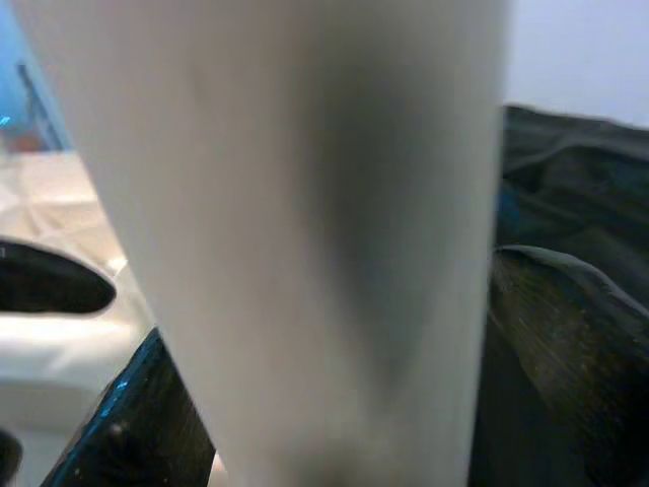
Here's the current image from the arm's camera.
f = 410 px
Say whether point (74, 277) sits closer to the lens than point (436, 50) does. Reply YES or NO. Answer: NO
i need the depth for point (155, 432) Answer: 6.0cm
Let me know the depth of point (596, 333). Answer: 6.0cm
